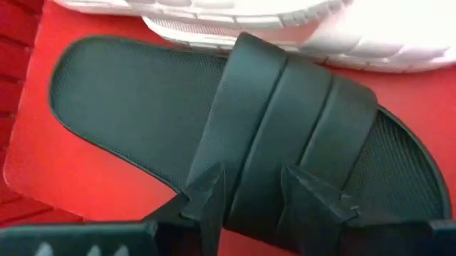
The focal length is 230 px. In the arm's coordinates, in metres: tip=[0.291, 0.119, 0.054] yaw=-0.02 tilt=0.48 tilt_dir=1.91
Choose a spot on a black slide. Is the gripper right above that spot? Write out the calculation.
Black slide: pixel (213, 135)
Going straight down, the gripper lands at: (251, 170)
Offset right in the image: about -0.016 m
Offset up in the image: about 0.016 m
Image right, in the arm's axes = (cos(yaw), sin(yaw)) = (cos(-0.02), sin(-0.02)) = (1.000, -0.020)
Image up, in the arm's axes = (-sin(yaw), cos(yaw)) = (0.020, 1.000)
Move = offset right * image right + offset up * image up = -0.016 * (1.000, -0.020) + 0.016 * (0.020, 1.000) = (-0.016, 0.016) m
Target = tip + move = (0.291, 0.119) + (-0.016, 0.016) = (0.275, 0.135) m
Distance to move = sqrt((-0.016)^2 + 0.016^2) = 0.023 m
Lined up (within 0.02 m)? 0.023 >= 0.02, so no
